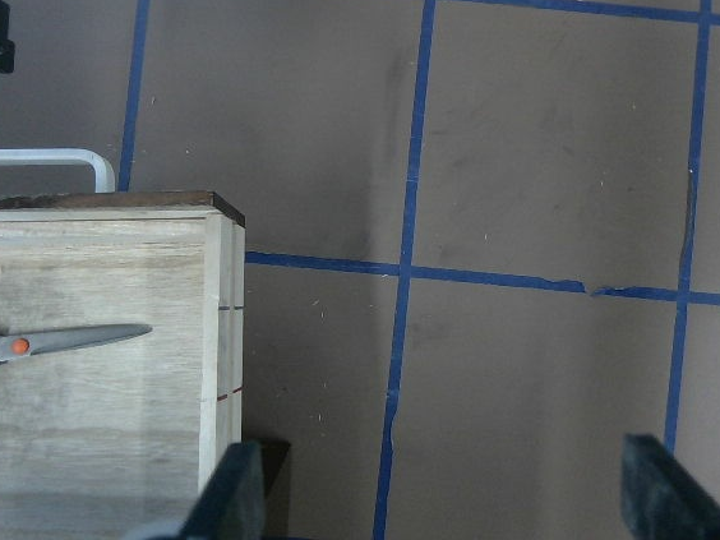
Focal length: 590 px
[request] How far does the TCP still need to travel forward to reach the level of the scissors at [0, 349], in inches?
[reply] approx. 8.5 in
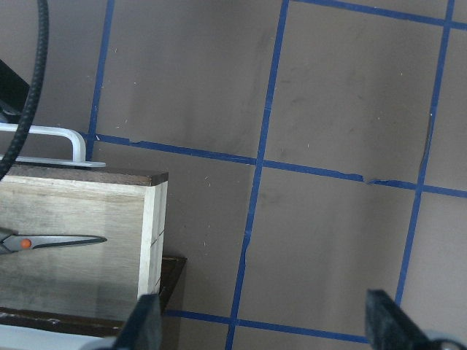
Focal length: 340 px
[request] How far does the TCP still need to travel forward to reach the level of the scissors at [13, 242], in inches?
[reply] approx. 8.0 in
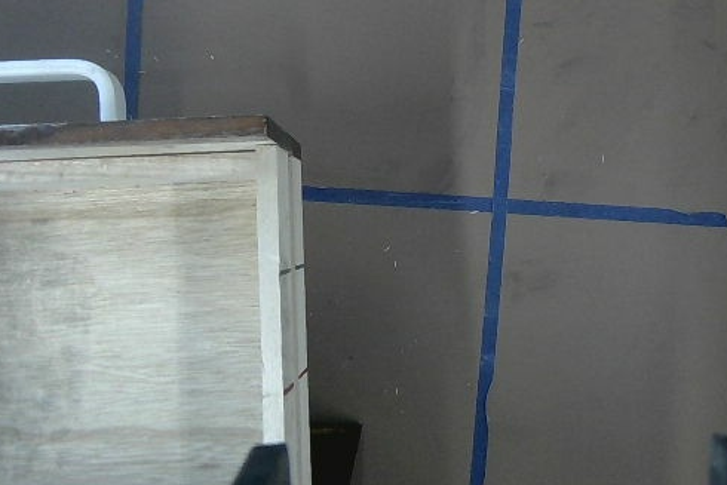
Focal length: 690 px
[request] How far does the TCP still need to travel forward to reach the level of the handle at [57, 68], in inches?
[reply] approx. 6.4 in
